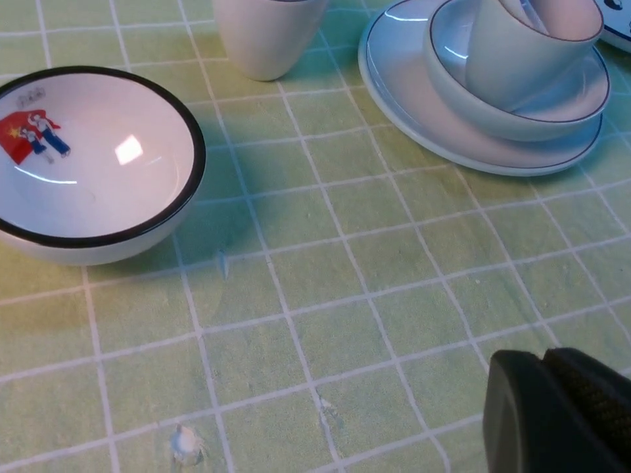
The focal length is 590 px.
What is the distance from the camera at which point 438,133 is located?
1.336ft

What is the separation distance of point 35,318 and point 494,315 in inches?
9.71

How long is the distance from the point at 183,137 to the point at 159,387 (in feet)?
0.418

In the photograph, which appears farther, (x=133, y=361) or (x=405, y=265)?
(x=405, y=265)

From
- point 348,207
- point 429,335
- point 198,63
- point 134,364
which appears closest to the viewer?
point 134,364

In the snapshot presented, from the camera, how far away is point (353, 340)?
0.318 metres

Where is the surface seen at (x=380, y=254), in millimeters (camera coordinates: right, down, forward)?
(39, 11, 353)

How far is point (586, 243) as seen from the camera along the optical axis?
388mm

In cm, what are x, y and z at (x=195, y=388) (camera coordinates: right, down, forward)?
(-5.8, 7.4, 28.7)

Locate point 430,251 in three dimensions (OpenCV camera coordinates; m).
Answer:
(0.070, 0.009, 0.361)

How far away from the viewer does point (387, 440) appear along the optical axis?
0.291 m

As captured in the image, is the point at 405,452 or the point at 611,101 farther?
the point at 611,101

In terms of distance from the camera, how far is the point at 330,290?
1.090 ft

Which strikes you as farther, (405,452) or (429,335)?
(429,335)

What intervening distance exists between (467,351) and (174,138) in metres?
0.196

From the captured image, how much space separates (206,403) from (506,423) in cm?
20.6

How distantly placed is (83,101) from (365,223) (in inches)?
6.86

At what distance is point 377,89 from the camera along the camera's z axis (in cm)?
40.8

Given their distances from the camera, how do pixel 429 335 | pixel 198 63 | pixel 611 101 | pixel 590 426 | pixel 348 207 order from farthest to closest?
pixel 611 101 > pixel 198 63 > pixel 348 207 > pixel 429 335 > pixel 590 426

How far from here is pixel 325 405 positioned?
0.967 ft

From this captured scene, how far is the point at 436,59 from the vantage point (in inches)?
15.40

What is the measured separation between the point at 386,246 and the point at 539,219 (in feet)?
0.364

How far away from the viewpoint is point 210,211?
0.348 metres
